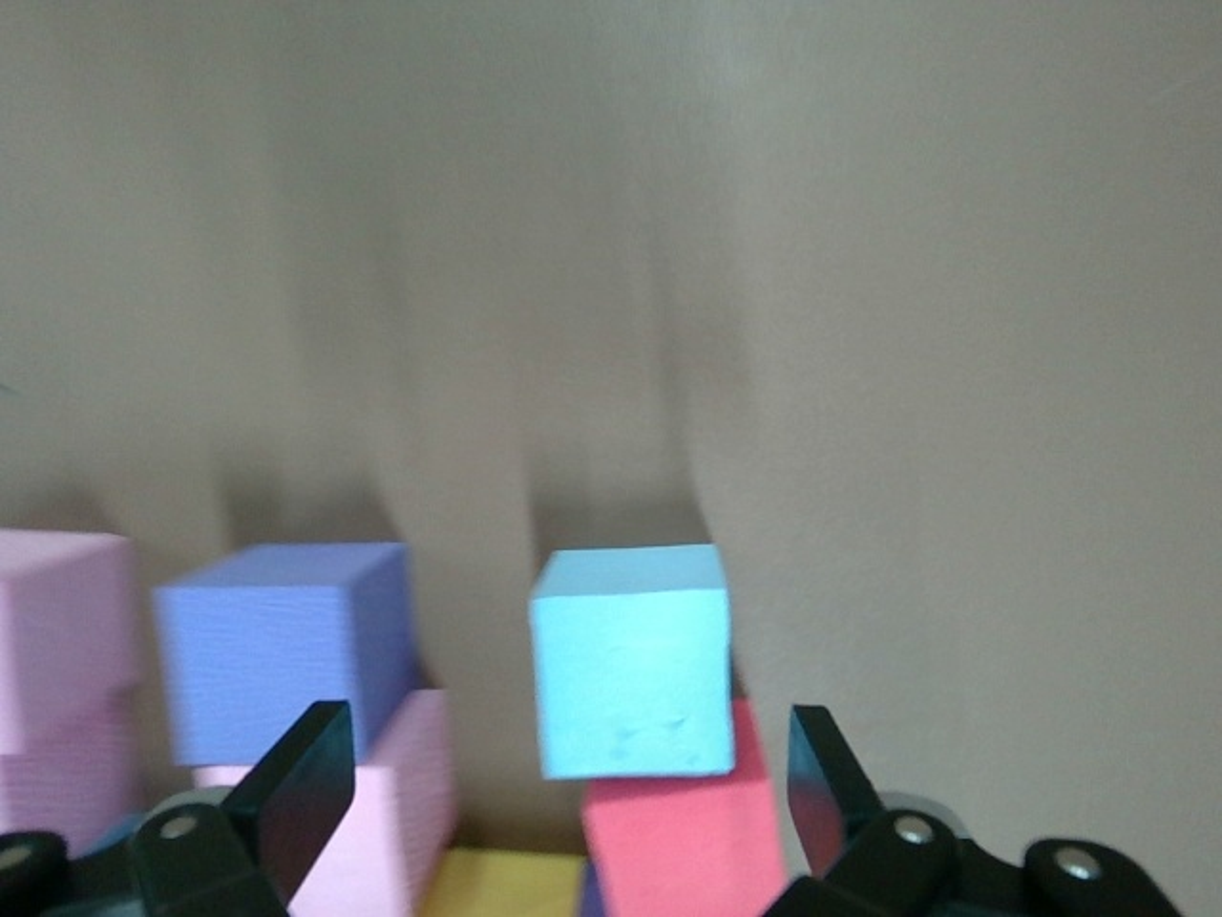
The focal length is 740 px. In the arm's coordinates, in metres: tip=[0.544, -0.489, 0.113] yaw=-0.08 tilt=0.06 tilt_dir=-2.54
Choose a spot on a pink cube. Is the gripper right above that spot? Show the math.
Pink cube: pixel (65, 581)
Going straight down, the gripper lands at: (594, 642)
Error right in the image ≈ -0.195 m
Error up in the image ≈ 0.010 m
Image right, in the arm's axes = (cos(yaw), sin(yaw)) = (cos(-0.08), sin(-0.08)) = (0.997, -0.080)
Image up, in the arm's axes = (-sin(yaw), cos(yaw)) = (0.080, 0.997)
Move = error right * image right + error up * image up = -0.195 * (0.997, -0.080) + 0.010 * (0.080, 0.997) = (-0.194, 0.026) m
Target = tip + move = (0.544, -0.489) + (-0.194, 0.026) = (0.350, -0.463) m
Distance to move = sqrt((-0.194)^2 + 0.026^2) = 0.196 m
Lined up (within 0.02 m)? 0.196 >= 0.02, so no
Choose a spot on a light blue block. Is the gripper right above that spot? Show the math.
Light blue block: pixel (631, 621)
Going straight down, the gripper lands at: (594, 642)
Error right in the image ≈ 0.012 m
Error up in the image ≈ 0.006 m
Image right, in the arm's axes = (cos(yaw), sin(yaw)) = (cos(-0.08), sin(-0.08)) = (0.997, -0.080)
Image up, in the arm's axes = (-sin(yaw), cos(yaw)) = (0.080, 0.997)
Move = error right * image right + error up * image up = 0.012 * (0.997, -0.080) + 0.006 * (0.080, 0.997) = (0.012, 0.005) m
Target = tip + move = (0.544, -0.489) + (0.012, 0.005) = (0.556, -0.484) m
Distance to move = sqrt(0.012^2 + 0.005^2) = 0.013 m
Lined up (within 0.02 m)? 0.013 < 0.02, so yes
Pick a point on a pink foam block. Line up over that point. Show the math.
Pink foam block: pixel (680, 845)
Going straight down, the gripper lands at: (594, 642)
Error right in the image ≈ 0.025 m
Error up in the image ≈ -0.066 m
Image right, in the arm's axes = (cos(yaw), sin(yaw)) = (cos(-0.08), sin(-0.08)) = (0.997, -0.080)
Image up, in the arm's axes = (-sin(yaw), cos(yaw)) = (0.080, 0.997)
Move = error right * image right + error up * image up = 0.025 * (0.997, -0.080) + (-0.066) * (0.080, 0.997) = (0.020, -0.068) m
Target = tip + move = (0.544, -0.489) + (0.020, -0.068) = (0.564, -0.557) m
Distance to move = sqrt(0.020^2 + (-0.068)^2) = 0.071 m
Lined up to begin with (within 0.02 m)? 0.071 >= 0.02, so no
